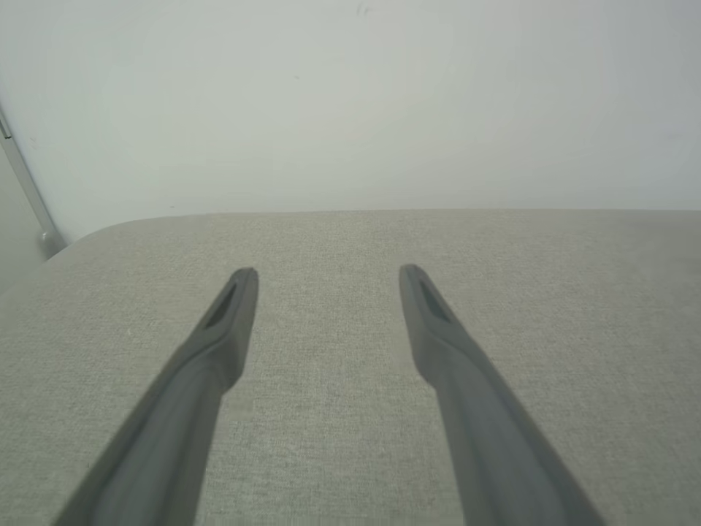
Do you think the spot at pixel column 255, row 152 or the spot at pixel column 190, row 464 is closer to the camera? the spot at pixel column 190, row 464
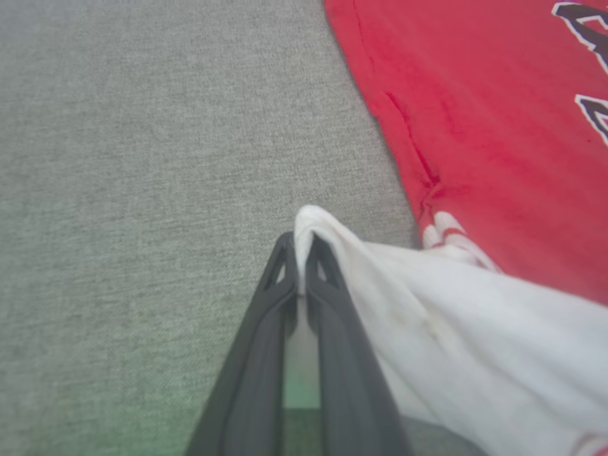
Do you think the spot at pixel column 540, row 34 or the spot at pixel column 62, row 436 is closer to the camera? the spot at pixel column 62, row 436
